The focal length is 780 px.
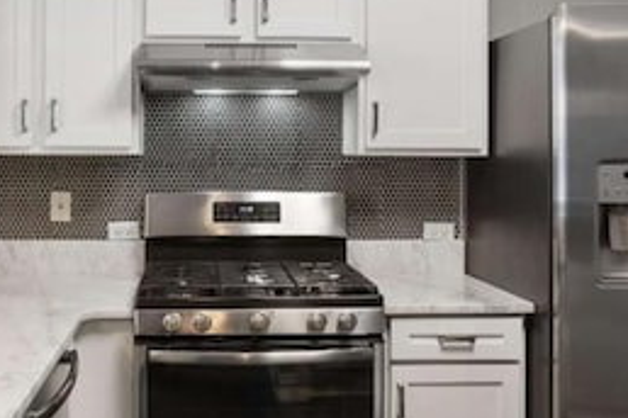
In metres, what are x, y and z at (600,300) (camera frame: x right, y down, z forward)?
(0.85, 0.27, 2.54)

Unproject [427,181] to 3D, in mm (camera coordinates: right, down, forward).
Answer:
(446, -120, 3284)

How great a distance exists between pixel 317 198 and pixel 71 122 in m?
1.01

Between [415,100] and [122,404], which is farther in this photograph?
[415,100]

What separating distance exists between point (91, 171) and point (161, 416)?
1.07m

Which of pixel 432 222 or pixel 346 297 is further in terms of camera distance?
pixel 432 222

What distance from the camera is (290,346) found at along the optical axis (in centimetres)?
253

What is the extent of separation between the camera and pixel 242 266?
306 centimetres

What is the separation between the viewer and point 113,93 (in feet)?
9.05

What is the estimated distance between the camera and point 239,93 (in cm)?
310

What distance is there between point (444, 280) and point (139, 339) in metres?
1.30

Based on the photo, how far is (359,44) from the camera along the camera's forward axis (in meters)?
2.85

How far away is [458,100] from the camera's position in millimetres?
2967

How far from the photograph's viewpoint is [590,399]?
8.39 ft

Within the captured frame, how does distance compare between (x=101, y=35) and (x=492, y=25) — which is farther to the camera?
(x=492, y=25)

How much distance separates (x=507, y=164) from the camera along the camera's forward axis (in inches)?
113

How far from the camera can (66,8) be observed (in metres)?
2.70

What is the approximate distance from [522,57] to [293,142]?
92 cm

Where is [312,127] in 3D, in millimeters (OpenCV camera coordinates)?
(-12, -332, 3184)

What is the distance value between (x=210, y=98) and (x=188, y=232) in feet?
1.78

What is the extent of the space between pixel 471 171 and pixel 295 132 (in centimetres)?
71
